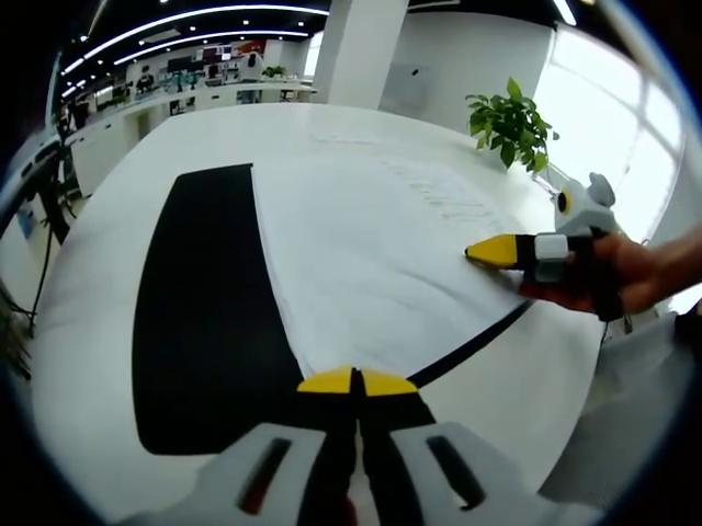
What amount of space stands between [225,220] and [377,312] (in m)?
0.161

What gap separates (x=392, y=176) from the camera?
1.025 feet

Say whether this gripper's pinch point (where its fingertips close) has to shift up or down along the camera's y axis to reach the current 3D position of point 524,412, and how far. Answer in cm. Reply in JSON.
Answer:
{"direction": "down", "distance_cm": 5.7}

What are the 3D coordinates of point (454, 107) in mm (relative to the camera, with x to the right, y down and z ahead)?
(1215, -1879, 2138)

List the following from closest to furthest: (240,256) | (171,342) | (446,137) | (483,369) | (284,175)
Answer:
(171,342) → (483,369) → (240,256) → (284,175) → (446,137)

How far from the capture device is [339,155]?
362mm

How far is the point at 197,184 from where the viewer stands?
228mm

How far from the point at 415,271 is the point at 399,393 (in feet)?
0.392

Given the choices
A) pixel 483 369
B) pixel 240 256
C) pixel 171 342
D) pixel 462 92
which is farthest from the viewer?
pixel 462 92

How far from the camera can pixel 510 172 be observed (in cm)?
74.9

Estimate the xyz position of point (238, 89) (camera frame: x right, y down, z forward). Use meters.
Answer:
(-1.055, -1.592, 1.466)

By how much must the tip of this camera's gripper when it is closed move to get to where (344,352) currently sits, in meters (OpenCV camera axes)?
(-0.009, -0.006, 0.013)

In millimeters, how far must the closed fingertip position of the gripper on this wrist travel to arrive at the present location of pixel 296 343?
41

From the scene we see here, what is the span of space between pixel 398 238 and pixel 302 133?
0.372 m

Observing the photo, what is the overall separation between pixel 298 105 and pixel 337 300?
2.932 ft

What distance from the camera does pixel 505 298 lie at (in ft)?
0.594

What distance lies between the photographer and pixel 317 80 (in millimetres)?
2253

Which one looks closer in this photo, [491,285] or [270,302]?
[270,302]

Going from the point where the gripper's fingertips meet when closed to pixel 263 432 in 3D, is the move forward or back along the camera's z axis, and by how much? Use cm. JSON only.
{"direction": "back", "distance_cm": 6.5}

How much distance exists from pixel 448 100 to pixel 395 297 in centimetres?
306.6

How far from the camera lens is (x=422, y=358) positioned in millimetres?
134

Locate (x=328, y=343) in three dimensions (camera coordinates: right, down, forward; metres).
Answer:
(-0.015, 0.047, 0.131)

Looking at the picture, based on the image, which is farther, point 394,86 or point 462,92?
point 394,86

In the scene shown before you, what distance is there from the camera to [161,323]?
0.363 feet

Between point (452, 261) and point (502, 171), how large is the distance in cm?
75.3

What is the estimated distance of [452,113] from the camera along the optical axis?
219.1cm

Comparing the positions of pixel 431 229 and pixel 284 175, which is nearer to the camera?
pixel 431 229
